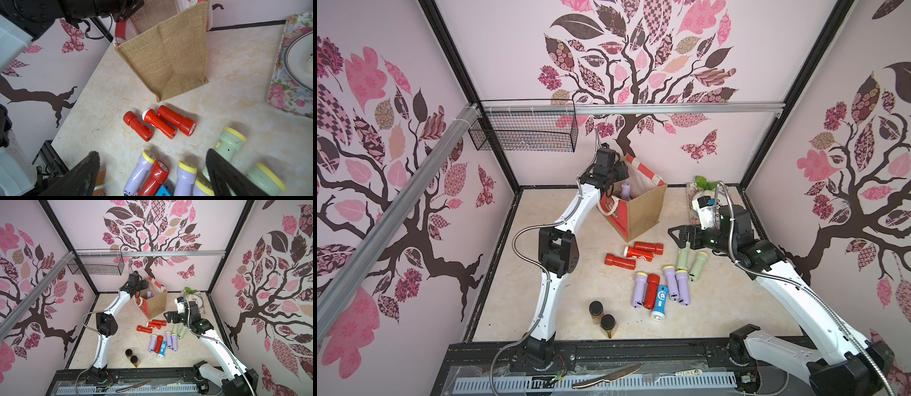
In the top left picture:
lateral correction for the floral tray located at (x=281, y=88)	33 centimeters right.
the floral tray located at (x=281, y=88) forward distance from tips along the approach axis	20 centimeters.
